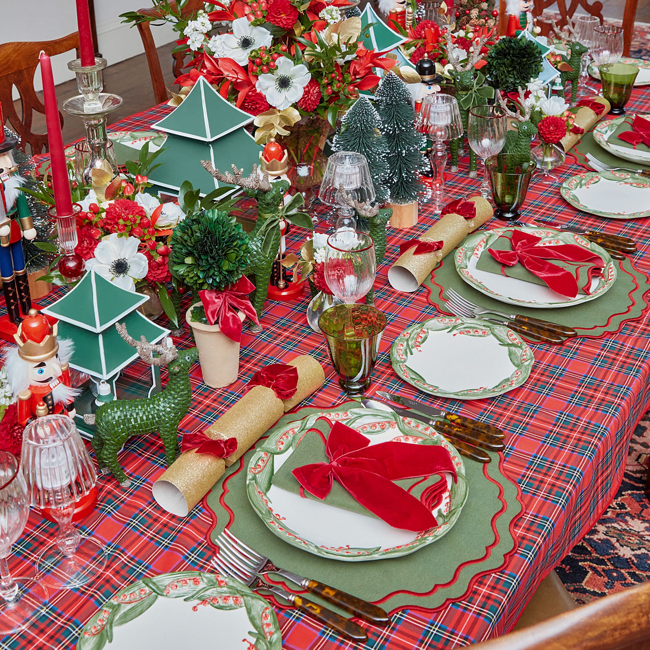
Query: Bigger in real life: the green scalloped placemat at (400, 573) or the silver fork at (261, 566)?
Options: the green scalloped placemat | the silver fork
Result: the green scalloped placemat
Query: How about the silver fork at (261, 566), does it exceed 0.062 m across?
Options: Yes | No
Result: No
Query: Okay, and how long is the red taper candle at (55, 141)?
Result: 0.2 m
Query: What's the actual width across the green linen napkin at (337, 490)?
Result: 0.1 m
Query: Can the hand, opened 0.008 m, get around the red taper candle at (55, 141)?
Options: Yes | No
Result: No
